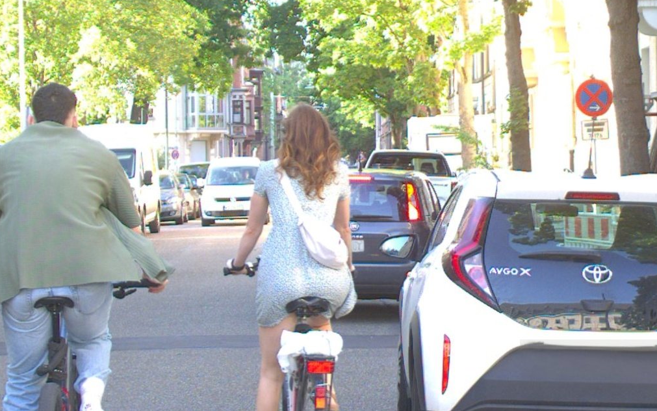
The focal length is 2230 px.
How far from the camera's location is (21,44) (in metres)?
67.6

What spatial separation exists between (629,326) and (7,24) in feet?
201

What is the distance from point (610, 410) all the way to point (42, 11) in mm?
58158

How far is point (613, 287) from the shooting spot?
10.5m

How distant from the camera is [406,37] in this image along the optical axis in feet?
237

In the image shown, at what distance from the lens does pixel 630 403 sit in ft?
33.9

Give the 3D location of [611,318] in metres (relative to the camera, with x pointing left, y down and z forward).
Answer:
(-1.32, 0.52, 10.35)

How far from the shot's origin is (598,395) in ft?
33.9

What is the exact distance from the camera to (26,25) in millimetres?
67536

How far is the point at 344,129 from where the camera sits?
9738 millimetres

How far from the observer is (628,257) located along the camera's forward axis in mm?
10453

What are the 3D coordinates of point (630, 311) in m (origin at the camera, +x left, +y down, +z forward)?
(-1.41, 0.49, 10.40)

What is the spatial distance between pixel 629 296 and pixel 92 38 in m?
58.0

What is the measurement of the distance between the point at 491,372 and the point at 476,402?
158 mm

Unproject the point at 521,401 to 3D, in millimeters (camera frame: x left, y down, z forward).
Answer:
(-895, 901, 10301)

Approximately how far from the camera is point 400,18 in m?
71.4
